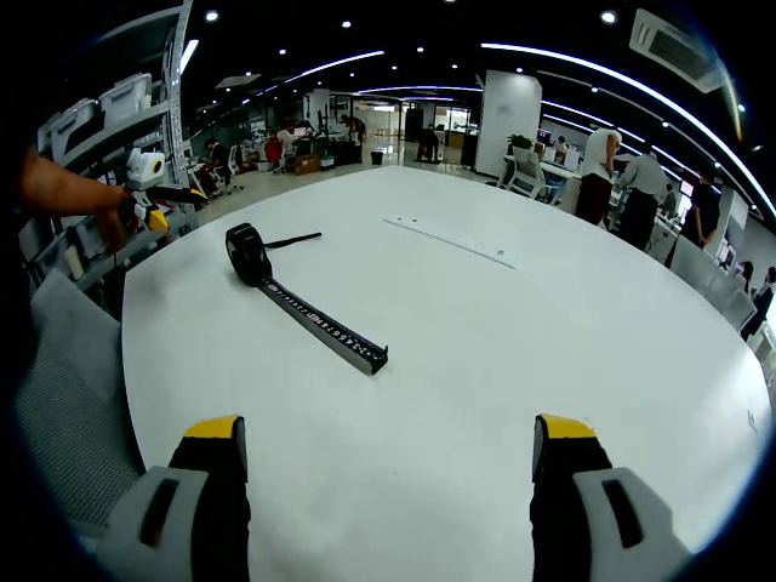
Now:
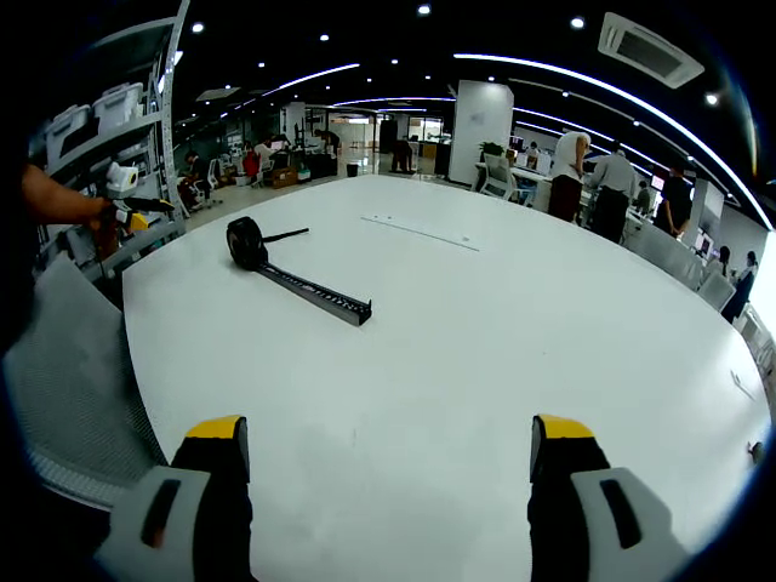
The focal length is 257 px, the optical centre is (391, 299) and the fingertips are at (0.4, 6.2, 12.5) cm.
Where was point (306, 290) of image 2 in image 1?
[311, 320]
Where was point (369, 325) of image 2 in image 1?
[382, 372]
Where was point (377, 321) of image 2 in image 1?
[392, 369]
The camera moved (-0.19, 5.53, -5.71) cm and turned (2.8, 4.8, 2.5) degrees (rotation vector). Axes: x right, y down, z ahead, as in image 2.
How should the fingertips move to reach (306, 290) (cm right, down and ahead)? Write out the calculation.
Same point in image 1: (311, 320)
Lens distortion: small
Without the rotation = (311, 320) rotated by (-2.8, -4.8, -2.5) degrees = (287, 338)
Parallax in y = 338 − 290 = 48 px
Pixels from centre = 338 − 299 = 39 px
Depth = (focal length × move down − pixels from centre × move ahead) ÷ parallax = (257 × 5.53 − 39 × (-5.71)) ÷ 48 = (1421.21 − (-222.69)) ÷ 48 = 1643.9 ÷ 48 = 34.2 cm
Right of the camera ≈ -11.9 cm
Down from the camera ≈ -1.2 cm
Offset = (right, down, depth) − fingertips = (-11.9, -1.2, 34.2) − (0.4, 6.2, 12.5) = (-12.3, -7.4, 21.7) cm
Between the fingers? no
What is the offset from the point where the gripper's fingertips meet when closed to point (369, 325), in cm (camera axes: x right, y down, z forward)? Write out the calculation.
Same point in image 1: (382, 372)
Lens distortion: small
Without the rotation = (382, 372) rotated by (-2.8, -4.8, -2.5) degrees = (364, 387)
Parallax in y = 387 − 325 = 62 px
Pixels from centre = 387 − 299 = 88 px
Depth = (focal length × move down − pixels from centre × move ahead) ÷ parallax = (257 × 5.53 − 88 × (-5.71)) ÷ 62 = (1421.21 − (-502.48)) ÷ 62 = 1923.69 ÷ 62 = 31.0 cm
Right of the camera ≈ -2.8 cm
Down from the camera ≈ 3.1 cm
Offset = (right, down, depth) − fingertips = (-2.8, 3.1, 31.0) − (0.4, 6.2, 12.5) = (-3.2, -3.1, 18.5) cm
Between the fingers? no
